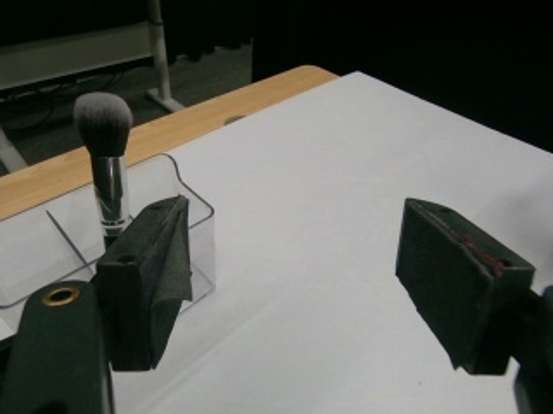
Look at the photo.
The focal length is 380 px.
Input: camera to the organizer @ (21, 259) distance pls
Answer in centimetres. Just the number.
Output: 21.8
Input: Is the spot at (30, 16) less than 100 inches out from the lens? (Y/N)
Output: Y
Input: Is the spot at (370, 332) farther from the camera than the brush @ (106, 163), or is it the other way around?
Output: spot at (370, 332)
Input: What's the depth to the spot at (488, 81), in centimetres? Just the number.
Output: 78.7
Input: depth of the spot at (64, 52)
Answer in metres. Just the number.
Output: 1.472
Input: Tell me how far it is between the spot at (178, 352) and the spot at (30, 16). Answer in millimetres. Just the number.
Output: 1669
